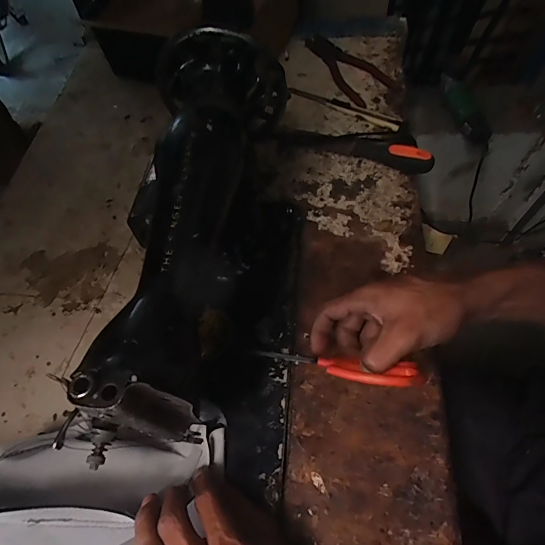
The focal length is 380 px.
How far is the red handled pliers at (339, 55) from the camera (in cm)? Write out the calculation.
Edge pixels: (317, 36), (388, 89)
Real span parallel to the image plane ≈ 14.8 cm
Span in pixels = sqrt((388 - 317)^2 + (89 - 36)^2) = 89 px
Distance from the camera = focal length * real span / span in pixels = 380 * 14.8 / 89 = 63.2 cm
